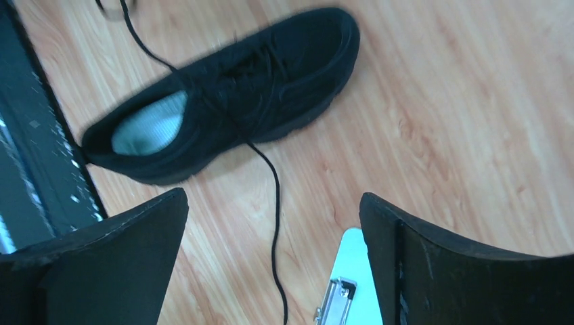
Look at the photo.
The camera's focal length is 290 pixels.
Operator: Is the shoe to the left or right of the insole in the image?
Robot: right
Operator: Please say whether the shoe is narrow enough for gripper fingers that open to 6.6 centimeters. True or false?
Robot: false
